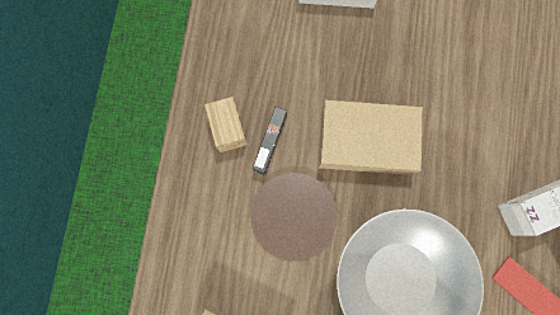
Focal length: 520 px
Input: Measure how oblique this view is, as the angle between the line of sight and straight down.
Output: about 8°
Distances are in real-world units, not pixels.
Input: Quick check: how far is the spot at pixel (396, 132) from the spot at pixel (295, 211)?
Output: about 139 mm
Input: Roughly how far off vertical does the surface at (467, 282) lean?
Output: about 35°
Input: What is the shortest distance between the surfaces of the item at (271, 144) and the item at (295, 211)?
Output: about 7 mm
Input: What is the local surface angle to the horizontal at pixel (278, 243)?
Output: about 0°
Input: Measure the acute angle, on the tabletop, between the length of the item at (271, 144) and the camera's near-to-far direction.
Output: about 23°
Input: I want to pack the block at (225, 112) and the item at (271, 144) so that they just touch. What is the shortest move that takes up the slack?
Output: about 17 mm
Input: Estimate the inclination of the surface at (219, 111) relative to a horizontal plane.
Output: about 0°
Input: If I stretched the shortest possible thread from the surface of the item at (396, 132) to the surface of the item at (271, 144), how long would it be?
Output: about 40 mm
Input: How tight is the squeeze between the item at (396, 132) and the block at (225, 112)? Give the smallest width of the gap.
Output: about 82 mm
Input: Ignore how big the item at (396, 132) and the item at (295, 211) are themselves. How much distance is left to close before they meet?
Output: about 13 mm
